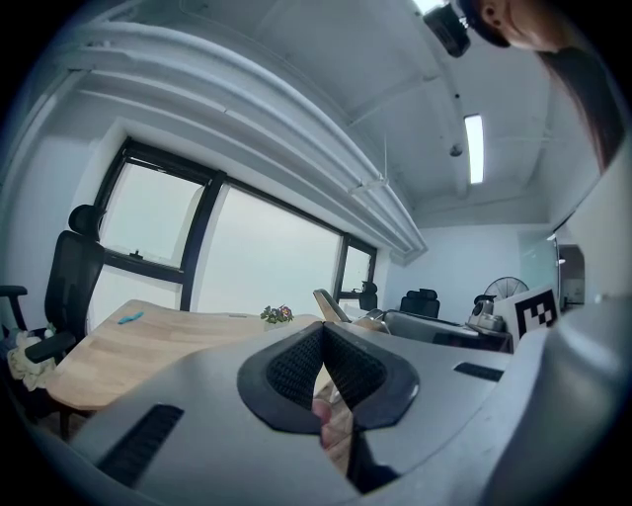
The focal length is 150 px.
Query: How far back from the lens is the spot at pixel <431, 199>?
Result: roughly 2.90 meters
Query: How far back from the lens is the spot at pixel <235, 144>?
Result: roughly 0.88 meters
Query: camera to the spot at pixel <371, 223> distance pls
Result: roughly 2.09 meters
